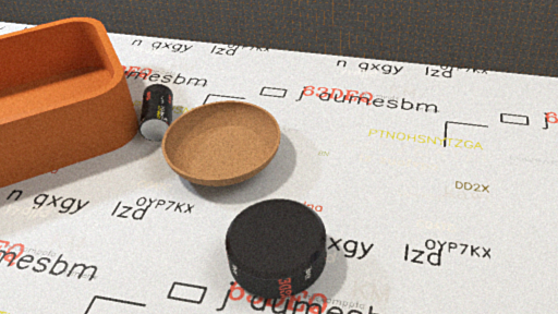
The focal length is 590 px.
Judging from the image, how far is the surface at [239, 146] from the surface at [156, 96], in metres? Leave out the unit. 0.110
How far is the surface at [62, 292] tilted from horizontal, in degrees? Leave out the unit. 0
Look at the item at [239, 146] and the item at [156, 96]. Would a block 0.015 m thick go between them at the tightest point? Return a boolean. false
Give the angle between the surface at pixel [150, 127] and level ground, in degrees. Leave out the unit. 90
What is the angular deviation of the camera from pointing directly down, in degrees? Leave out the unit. 46
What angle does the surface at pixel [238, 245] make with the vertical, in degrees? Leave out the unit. 90
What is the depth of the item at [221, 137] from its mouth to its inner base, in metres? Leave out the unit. 0.022
